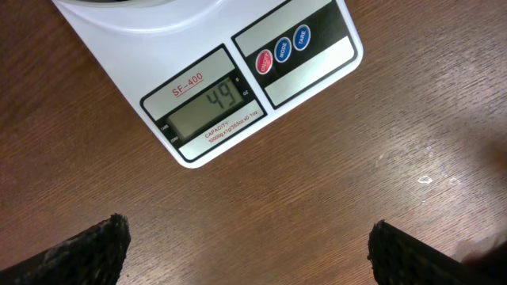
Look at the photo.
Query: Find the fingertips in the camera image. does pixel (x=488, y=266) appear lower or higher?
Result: Lower.
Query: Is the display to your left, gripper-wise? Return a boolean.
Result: True
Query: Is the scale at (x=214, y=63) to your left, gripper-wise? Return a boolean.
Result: True
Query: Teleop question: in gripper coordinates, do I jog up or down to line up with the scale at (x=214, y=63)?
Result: Up.
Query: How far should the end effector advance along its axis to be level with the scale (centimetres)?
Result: 10.2 cm.
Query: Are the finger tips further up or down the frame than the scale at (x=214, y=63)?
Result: Down.
